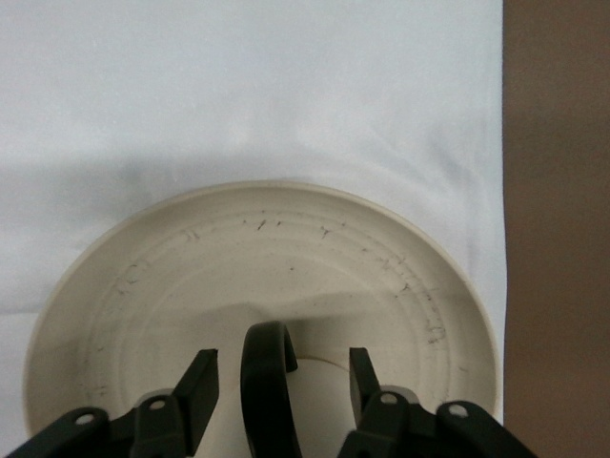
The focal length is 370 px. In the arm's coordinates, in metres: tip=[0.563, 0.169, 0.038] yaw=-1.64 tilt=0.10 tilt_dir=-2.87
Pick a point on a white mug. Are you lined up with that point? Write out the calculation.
White mug: pixel (320, 382)
Going straight down, the gripper lands at: (282, 364)
Gap right in the picture ≈ 0.017 m
Gap up in the picture ≈ -0.015 m
Picture right, in the arm's axes = (cos(yaw), sin(yaw)) = (cos(-1.64), sin(-1.64)) = (-0.069, -0.998)
Picture up, in the arm's axes = (-sin(yaw), cos(yaw)) = (0.998, -0.069)
Move = gap right * picture right + gap up * picture up = 0.017 * (-0.069, -0.998) + (-0.015) * (0.998, -0.069) = (-0.016, -0.016) m
Target = tip + move = (0.563, 0.169) + (-0.016, -0.016) = (0.547, 0.153) m
Distance to move = sqrt((-0.016)^2 + (-0.016)^2) = 0.023 m
Lined up (within 0.02 m)? 0.023 >= 0.02, so no
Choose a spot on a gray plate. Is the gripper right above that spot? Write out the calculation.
Gray plate: pixel (267, 259)
Going straight down, the gripper lands at: (282, 364)
Gap right in the picture ≈ -0.008 m
Gap up in the picture ≈ 0.041 m
Picture right, in the arm's axes = (cos(yaw), sin(yaw)) = (cos(-1.64), sin(-1.64)) = (-0.069, -0.998)
Picture up, in the arm's axes = (-sin(yaw), cos(yaw)) = (0.998, -0.069)
Move = gap right * picture right + gap up * picture up = -0.008 * (-0.069, -0.998) + 0.041 * (0.998, -0.069) = (0.041, 0.005) m
Target = tip + move = (0.563, 0.169) + (0.041, 0.005) = (0.604, 0.174) m
Distance to move = sqrt(0.041^2 + 0.005^2) = 0.041 m
Lined up (within 0.02 m)? 0.041 >= 0.02, so no
